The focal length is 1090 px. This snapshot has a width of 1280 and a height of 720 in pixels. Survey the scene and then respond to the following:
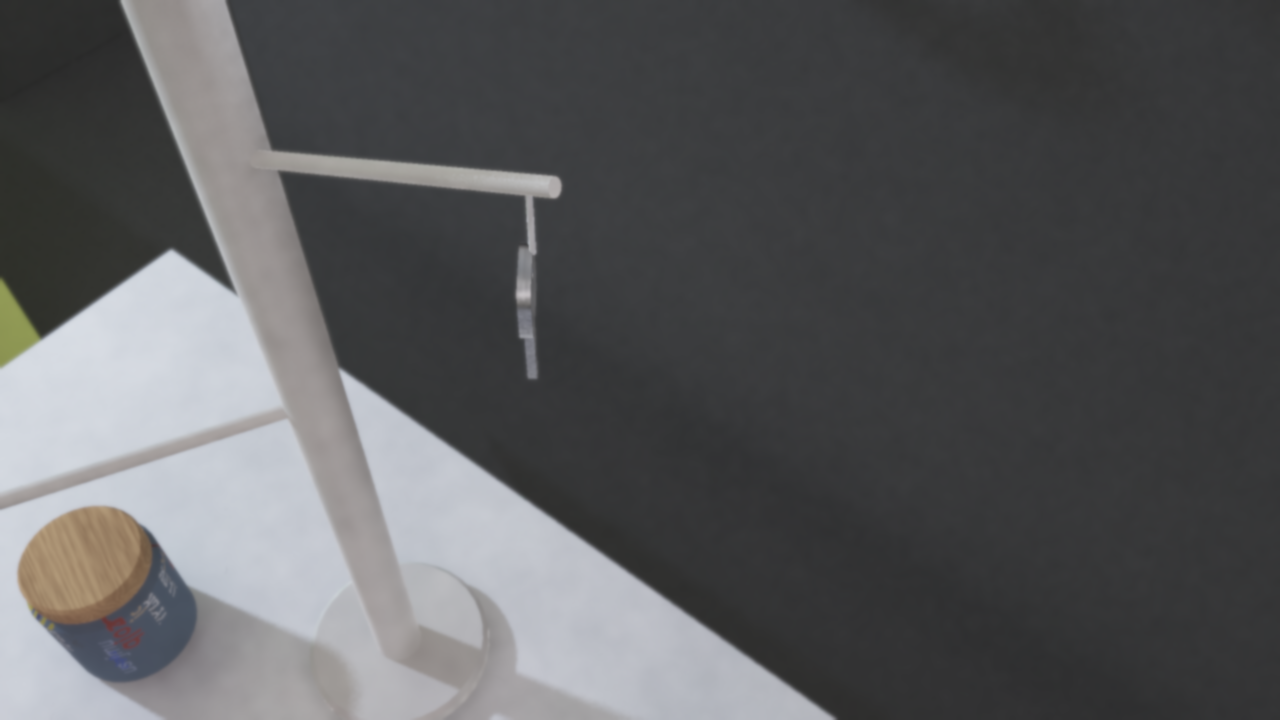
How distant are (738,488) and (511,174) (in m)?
0.531

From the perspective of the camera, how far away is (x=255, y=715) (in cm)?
62.7

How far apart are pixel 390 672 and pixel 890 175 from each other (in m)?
0.394

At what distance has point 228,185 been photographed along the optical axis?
33.5 cm

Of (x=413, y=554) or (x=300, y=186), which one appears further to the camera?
(x=300, y=186)

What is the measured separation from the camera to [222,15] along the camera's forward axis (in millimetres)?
299

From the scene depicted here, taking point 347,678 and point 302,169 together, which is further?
point 347,678

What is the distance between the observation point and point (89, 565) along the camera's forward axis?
0.578 m

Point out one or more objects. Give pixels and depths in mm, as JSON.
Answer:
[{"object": "jar", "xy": [107, 593], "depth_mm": 569}]

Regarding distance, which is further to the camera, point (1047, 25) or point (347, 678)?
point (347, 678)

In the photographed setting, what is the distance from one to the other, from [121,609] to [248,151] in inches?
14.00

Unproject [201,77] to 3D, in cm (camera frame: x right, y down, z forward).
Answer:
(-12.2, -7.9, 30.3)

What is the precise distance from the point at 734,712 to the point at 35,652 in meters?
0.415

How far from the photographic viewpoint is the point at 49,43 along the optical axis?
224.1 centimetres

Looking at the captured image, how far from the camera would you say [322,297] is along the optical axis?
1.041 metres

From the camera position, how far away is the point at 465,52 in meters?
0.648

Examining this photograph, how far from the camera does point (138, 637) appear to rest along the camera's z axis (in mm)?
600

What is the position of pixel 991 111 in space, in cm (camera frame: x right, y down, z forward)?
(14.5, -10.3, 44.9)
